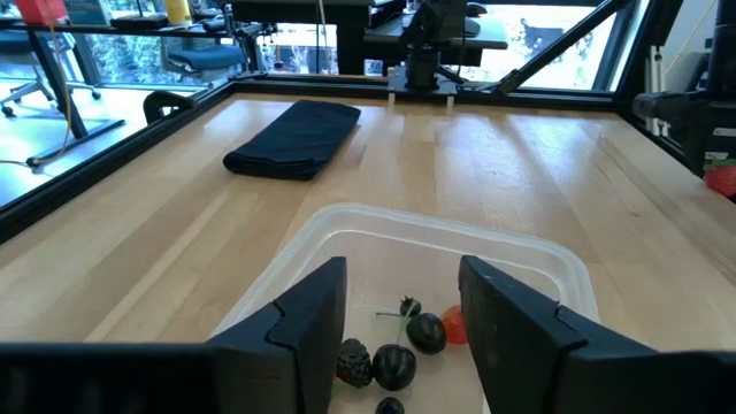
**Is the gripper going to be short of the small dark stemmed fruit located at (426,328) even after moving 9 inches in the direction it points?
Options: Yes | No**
No

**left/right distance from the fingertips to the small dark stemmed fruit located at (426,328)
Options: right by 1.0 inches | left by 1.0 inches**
right by 1.0 inches

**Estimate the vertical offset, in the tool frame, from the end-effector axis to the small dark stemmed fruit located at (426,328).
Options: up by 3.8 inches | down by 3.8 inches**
down by 3.8 inches

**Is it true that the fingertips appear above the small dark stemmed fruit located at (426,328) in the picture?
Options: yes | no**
yes

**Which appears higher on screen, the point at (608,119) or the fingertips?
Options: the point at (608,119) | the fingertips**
the point at (608,119)

